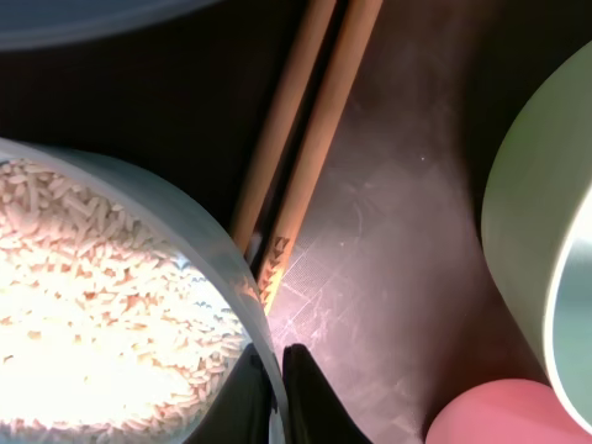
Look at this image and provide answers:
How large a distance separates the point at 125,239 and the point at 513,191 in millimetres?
99

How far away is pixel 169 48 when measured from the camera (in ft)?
0.324

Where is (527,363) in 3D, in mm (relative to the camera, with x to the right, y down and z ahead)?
(87, 53, 155)

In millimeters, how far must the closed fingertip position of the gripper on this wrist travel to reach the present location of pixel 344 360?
57

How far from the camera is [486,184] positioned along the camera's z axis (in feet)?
0.409

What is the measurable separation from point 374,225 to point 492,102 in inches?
1.87

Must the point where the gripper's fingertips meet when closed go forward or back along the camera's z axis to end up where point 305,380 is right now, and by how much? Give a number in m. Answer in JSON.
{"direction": "back", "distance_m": 0.023}

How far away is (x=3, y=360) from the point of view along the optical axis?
0.109 meters

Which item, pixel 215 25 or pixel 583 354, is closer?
pixel 215 25

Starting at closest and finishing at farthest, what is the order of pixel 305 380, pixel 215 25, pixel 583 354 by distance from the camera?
pixel 305 380 → pixel 215 25 → pixel 583 354

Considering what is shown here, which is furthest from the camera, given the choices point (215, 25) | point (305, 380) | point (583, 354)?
point (583, 354)

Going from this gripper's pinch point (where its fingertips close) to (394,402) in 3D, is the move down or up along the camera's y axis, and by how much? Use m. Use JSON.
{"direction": "down", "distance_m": 0.035}

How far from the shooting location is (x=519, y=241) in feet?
0.311

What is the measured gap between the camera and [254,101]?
0.350ft

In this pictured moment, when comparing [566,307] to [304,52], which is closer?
[304,52]

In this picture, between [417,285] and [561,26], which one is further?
[417,285]

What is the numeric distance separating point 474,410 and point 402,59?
0.120 meters

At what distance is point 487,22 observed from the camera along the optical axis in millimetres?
107

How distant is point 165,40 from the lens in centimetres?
9.8

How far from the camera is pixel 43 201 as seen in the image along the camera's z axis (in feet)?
0.312

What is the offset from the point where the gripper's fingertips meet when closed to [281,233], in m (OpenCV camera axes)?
(0.003, -0.031, 0.021)

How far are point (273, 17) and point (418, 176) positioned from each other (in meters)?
0.060

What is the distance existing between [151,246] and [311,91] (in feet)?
0.194

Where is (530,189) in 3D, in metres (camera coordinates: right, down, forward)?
(0.053, -0.007, 0.093)

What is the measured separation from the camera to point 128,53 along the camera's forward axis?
98 millimetres

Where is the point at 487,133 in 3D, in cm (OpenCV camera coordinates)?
(5.5, -2.6, 11.9)

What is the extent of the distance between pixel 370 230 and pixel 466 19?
0.062 metres
